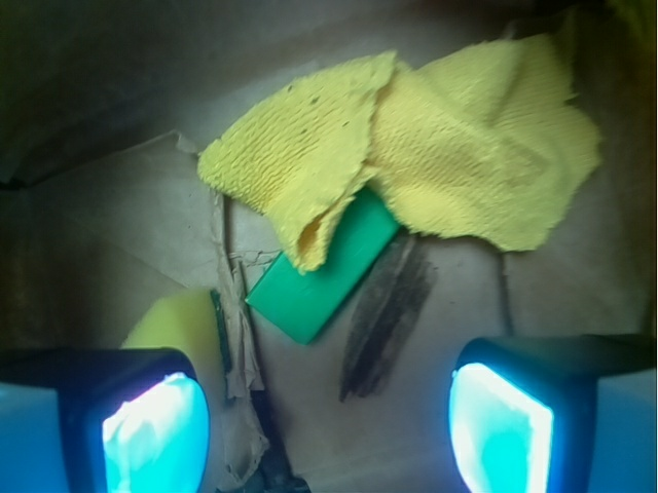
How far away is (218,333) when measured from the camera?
126mm

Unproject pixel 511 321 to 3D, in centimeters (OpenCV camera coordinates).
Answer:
(7.7, 2.7, 12.7)

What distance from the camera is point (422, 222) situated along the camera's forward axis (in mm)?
109

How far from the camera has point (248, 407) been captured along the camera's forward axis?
5.03 inches

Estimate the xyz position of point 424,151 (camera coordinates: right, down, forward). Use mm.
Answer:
(35, -31, 104)

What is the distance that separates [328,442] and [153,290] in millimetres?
95

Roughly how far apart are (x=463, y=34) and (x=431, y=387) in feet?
0.453

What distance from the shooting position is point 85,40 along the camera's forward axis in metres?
0.101

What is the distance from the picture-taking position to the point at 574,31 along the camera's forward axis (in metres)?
0.113

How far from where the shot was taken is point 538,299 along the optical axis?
0.414ft

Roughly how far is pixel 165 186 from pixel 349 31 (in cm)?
9.6

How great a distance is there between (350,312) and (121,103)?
122 millimetres

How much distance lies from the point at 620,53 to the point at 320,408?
0.580 feet

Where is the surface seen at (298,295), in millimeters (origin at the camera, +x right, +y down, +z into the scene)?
(-5, 16, 122)

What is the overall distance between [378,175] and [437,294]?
0.184 feet

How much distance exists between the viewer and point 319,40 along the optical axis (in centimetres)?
12.8

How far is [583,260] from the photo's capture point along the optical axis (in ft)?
0.410

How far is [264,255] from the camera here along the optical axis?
0.442ft
